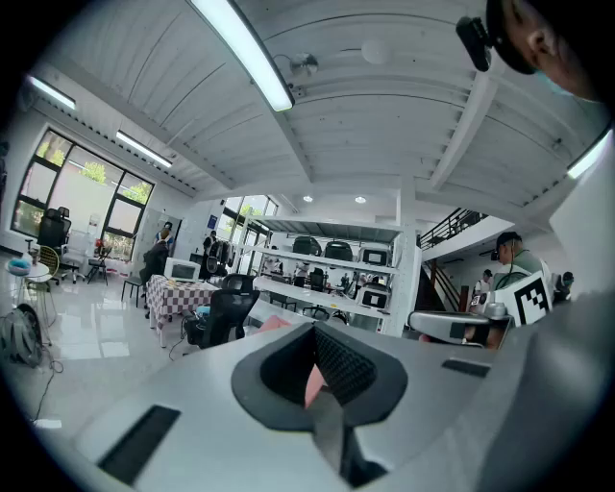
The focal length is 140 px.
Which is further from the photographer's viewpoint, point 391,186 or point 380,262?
point 391,186

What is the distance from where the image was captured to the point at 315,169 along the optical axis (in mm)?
2130

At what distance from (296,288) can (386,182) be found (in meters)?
1.95

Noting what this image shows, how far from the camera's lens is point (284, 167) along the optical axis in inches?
87.46

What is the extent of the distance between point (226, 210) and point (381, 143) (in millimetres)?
5221

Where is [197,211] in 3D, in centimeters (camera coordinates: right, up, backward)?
(-338.6, 106.5, -373.8)

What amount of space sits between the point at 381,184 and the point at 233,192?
295.5 centimetres

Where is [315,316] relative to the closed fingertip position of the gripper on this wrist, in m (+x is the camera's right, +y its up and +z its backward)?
(0.158, -1.531, -2.971)

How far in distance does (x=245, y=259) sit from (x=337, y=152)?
5.54 metres

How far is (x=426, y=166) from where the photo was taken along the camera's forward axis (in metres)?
1.44

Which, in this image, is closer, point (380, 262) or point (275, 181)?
point (380, 262)

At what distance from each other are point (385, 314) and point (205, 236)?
5045 millimetres

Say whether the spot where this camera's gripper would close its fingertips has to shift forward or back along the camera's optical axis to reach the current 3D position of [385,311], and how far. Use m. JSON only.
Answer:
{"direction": "forward", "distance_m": 1.079}

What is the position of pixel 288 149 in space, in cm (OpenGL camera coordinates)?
(-23.8, 118.5, -156.1)

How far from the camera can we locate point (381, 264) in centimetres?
129.4

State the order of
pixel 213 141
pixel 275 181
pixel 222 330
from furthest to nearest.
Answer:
pixel 275 181 → pixel 213 141 → pixel 222 330

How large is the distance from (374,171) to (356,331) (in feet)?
7.57

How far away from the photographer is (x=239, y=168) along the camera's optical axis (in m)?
2.39

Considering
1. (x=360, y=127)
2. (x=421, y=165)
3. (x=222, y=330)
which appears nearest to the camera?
(x=222, y=330)

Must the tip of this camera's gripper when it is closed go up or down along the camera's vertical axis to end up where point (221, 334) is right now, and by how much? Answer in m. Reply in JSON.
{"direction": "down", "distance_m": 0.738}

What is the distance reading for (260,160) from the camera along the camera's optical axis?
2122 millimetres

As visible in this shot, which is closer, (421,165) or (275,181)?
(421,165)

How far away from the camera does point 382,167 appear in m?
1.74

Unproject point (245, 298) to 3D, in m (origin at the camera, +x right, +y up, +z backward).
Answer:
(-0.562, -0.465, -1.198)

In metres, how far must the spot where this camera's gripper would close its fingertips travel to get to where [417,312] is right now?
0.16

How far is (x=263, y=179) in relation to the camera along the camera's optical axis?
2.63 meters

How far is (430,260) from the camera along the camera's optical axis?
4.40 metres
